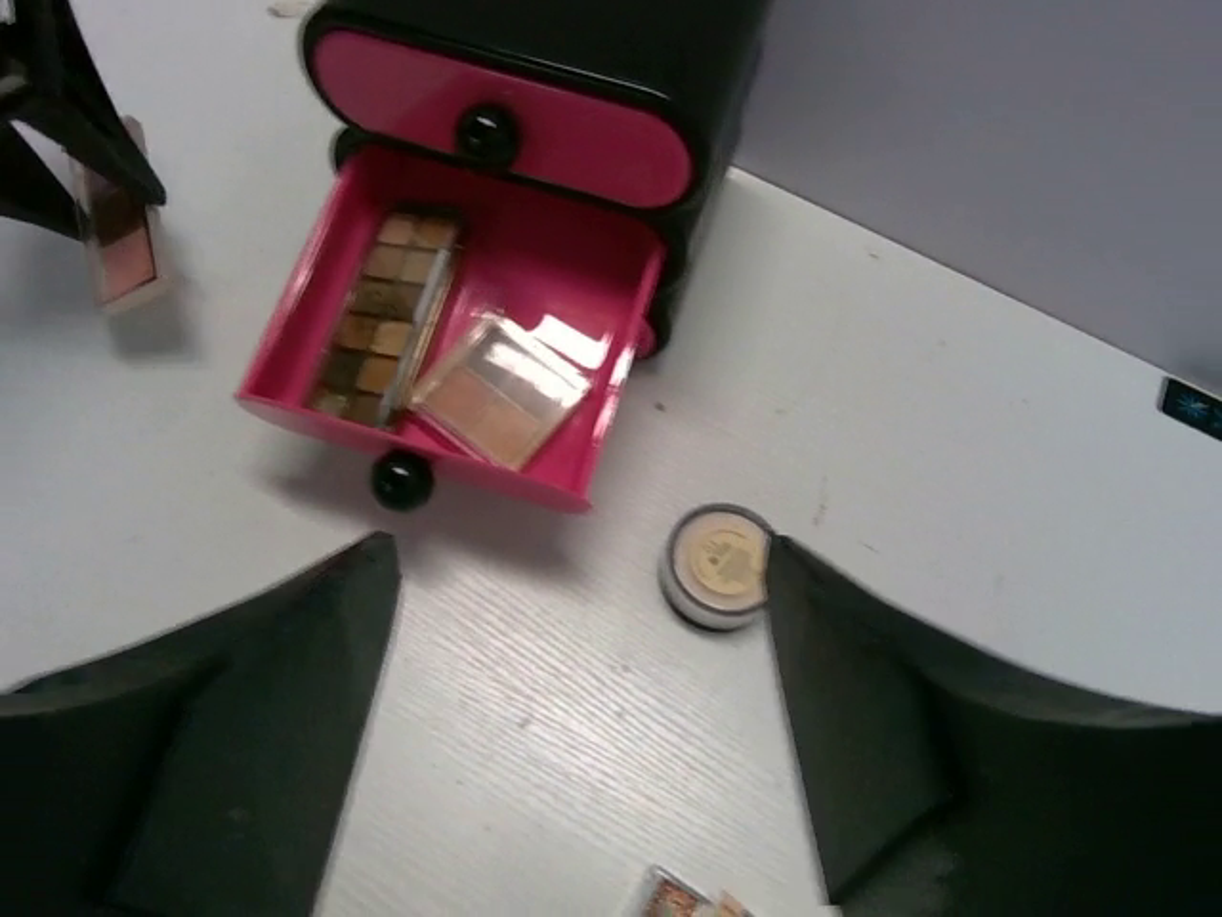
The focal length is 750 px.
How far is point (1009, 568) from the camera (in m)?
0.420
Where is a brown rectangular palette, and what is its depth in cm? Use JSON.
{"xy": [388, 316], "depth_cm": 38.0}
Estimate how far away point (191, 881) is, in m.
0.078
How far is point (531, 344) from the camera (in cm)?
38.2
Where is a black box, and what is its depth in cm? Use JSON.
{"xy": [573, 58], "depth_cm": 31.0}
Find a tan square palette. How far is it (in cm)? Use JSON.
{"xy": [501, 388], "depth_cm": 37.5}
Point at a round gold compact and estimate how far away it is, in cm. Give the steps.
Position in the image: (716, 566)
Opposite edges: (709, 629), (718, 505)
Span in the image = √((718 - 709)² + (629 - 505)²) = 124 px
True span ≈ 6.4 cm
Depth = focal length · true span / span in the image = 750 · 6.4 / 124 = 38.7 cm
